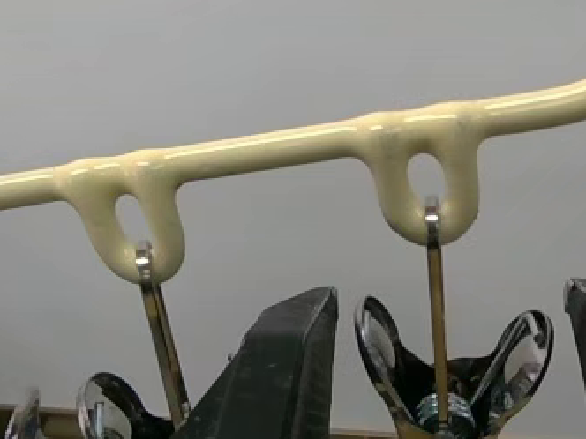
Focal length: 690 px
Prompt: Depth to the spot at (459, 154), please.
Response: The spot at (459, 154) appears at a camera distance of 13.2 cm.

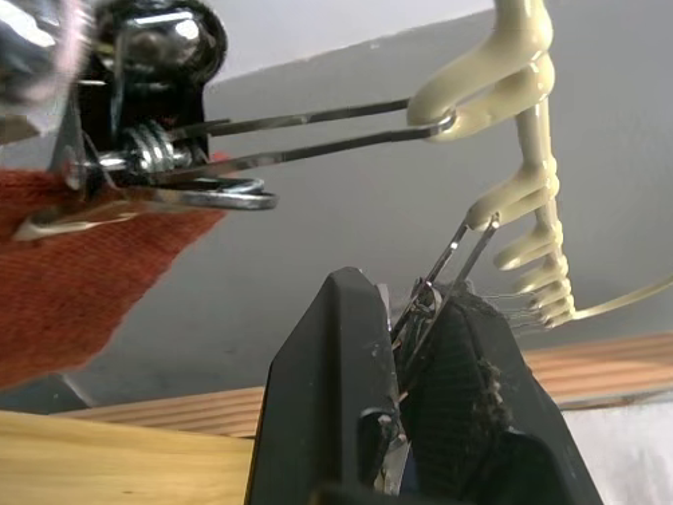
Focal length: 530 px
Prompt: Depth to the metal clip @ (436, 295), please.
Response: The metal clip @ (436, 295) appears at a camera distance of 8.9 cm.

